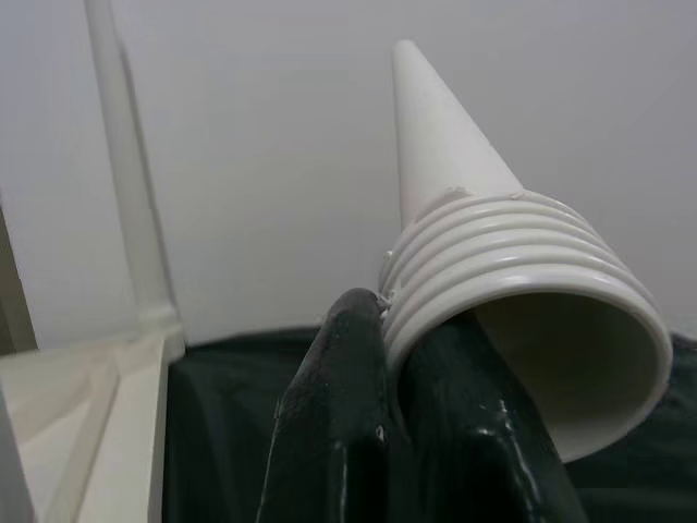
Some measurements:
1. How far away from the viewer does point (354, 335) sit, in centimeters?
about 6.6 cm
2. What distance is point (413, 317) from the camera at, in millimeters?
about 68 mm
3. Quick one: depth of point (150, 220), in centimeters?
about 49.5 cm
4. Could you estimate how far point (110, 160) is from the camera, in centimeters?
about 49.8 cm
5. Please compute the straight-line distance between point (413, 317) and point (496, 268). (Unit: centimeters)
about 1.4 cm
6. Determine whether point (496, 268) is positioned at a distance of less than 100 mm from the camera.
yes
